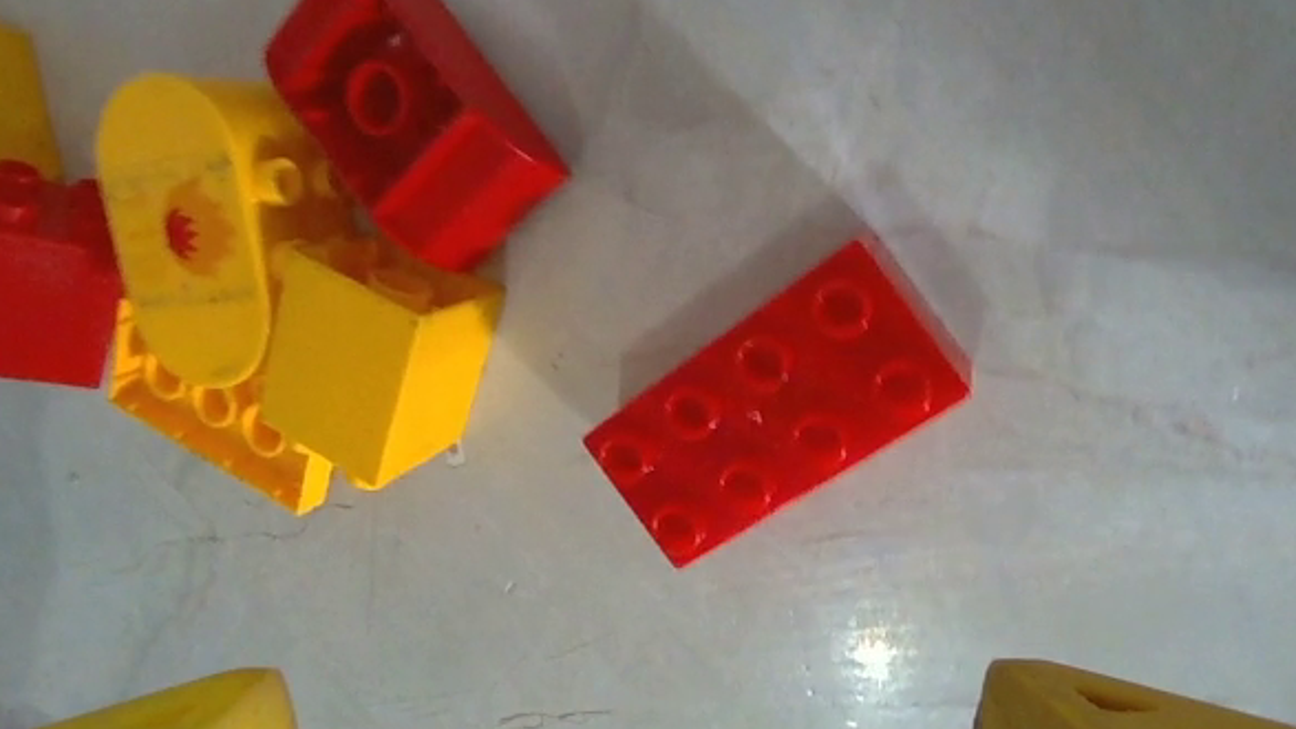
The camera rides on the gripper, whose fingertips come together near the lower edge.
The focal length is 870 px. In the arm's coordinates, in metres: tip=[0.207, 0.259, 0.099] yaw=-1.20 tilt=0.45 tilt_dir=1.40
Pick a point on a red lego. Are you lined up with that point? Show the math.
Red lego: at (837, 365)
Spot straight below the gripper: (772, 506)
Gap right in the picture ≈ 0.010 m
Gap up in the picture ≈ 0.026 m
Picture right, in the arm's axes = (cos(yaw), sin(yaw)) = (cos(-1.20), sin(-1.20)) = (0.362, -0.932)
Picture up, in the arm's axes = (-sin(yaw), cos(yaw)) = (0.932, 0.362)
Move = gap right * picture right + gap up * picture up = 0.010 * (0.362, -0.932) + 0.026 * (0.932, 0.362) = (0.028, 0.000) m
Target = tip + move = (0.207, 0.259) + (0.028, 0.000) = (0.235, 0.259) m
Distance to move = sqrt(0.028^2 + 0.000^2) = 0.028 m
Lined up (within 0.02 m)? 0.028 >= 0.02, so no
